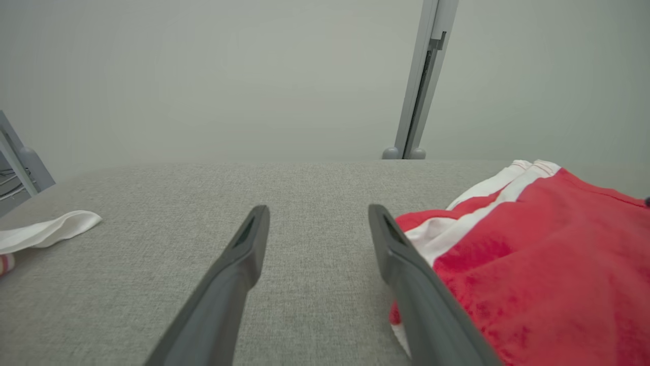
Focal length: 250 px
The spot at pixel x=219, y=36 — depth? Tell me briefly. The spot at pixel x=219, y=36 appears at a camera distance of 503 millimetres.
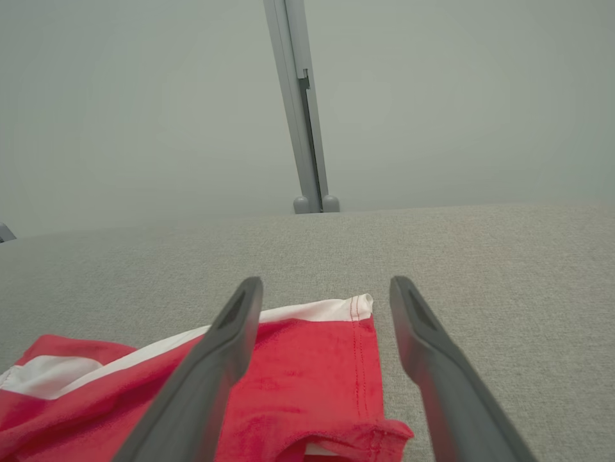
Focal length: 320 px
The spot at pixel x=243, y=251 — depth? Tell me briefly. The spot at pixel x=243, y=251 appears at a camera distance of 373 millimetres.
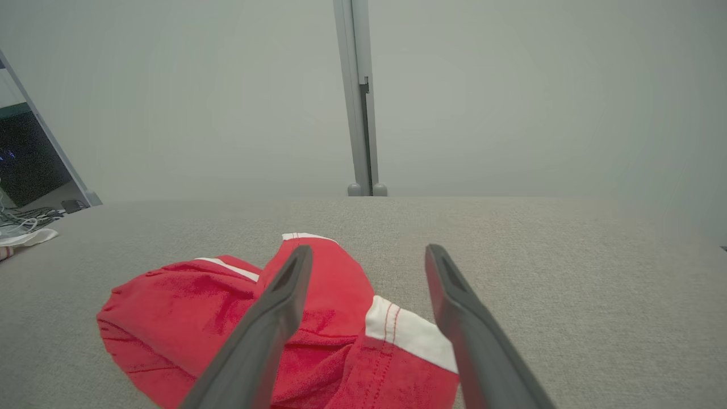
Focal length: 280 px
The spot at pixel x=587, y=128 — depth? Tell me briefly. The spot at pixel x=587, y=128 appears at a camera distance of 601 millimetres.
